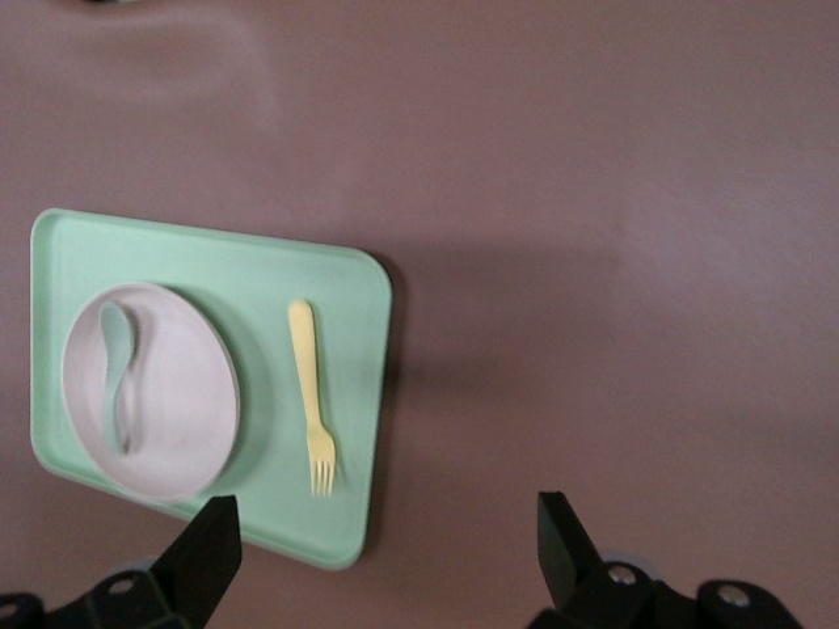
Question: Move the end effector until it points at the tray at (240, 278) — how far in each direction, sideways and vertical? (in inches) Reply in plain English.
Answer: 5.5 in to the left and 2.4 in up in the gripper's frame.

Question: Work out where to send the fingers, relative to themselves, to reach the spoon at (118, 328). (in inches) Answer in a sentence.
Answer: Move 10.2 in to the left, 0.6 in up and 11.6 in forward.

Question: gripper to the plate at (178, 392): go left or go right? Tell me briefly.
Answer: Left, that's it.

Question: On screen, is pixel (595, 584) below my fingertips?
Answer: Yes.

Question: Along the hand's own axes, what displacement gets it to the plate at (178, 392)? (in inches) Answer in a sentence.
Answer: The gripper should go 8.2 in to the left, 1.7 in down and 11.6 in forward.

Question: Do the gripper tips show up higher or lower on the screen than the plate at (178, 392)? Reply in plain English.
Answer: In the photo, the gripper tips appear lower than the plate at (178, 392).

